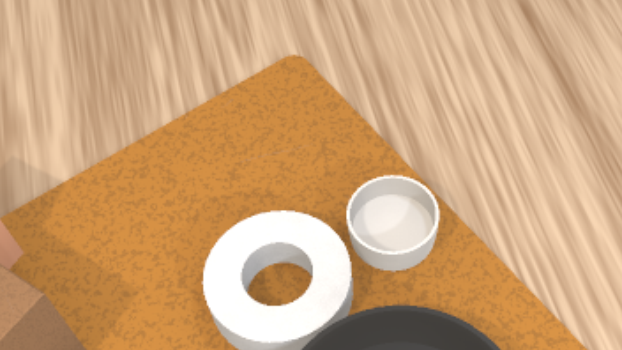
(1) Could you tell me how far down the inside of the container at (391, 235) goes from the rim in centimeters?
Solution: 1.4 centimetres
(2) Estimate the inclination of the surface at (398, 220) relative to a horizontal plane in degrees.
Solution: 0 deg
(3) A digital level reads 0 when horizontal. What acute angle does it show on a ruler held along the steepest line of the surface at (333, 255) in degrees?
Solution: 0 deg
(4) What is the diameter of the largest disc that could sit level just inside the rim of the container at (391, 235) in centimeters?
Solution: 4.0 centimetres
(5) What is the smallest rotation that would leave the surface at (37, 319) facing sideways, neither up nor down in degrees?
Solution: 0 deg
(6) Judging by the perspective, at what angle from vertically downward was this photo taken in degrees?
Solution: 35 deg
